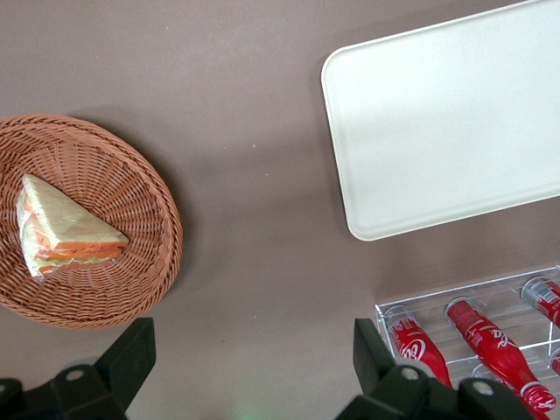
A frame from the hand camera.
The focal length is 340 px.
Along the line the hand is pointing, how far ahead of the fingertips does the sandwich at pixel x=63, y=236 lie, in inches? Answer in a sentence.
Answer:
The approach depth from the fingertips to the sandwich at pixel x=63, y=236 is about 8.1 inches.
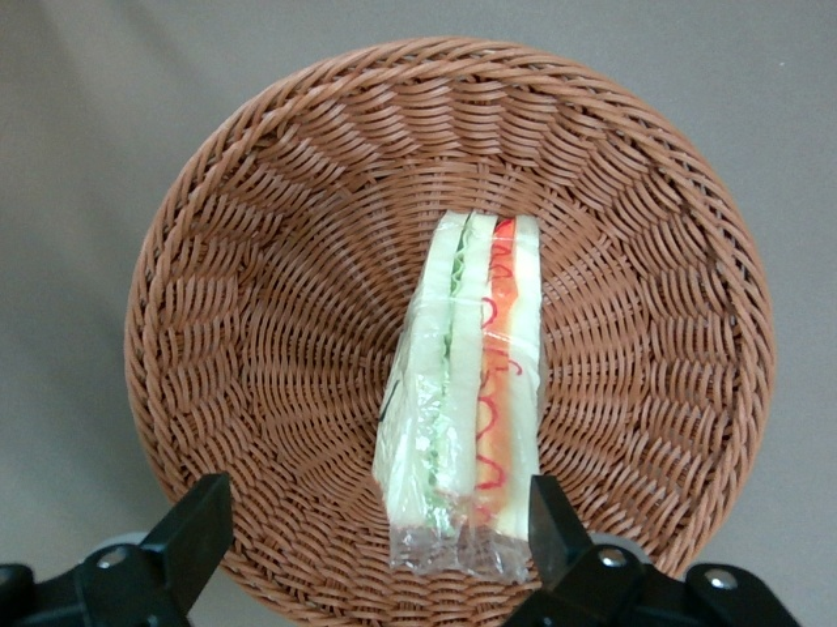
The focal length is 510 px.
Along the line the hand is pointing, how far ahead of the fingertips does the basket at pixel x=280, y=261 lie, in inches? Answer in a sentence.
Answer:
The approach depth from the fingertips to the basket at pixel x=280, y=261 is about 4.6 inches.
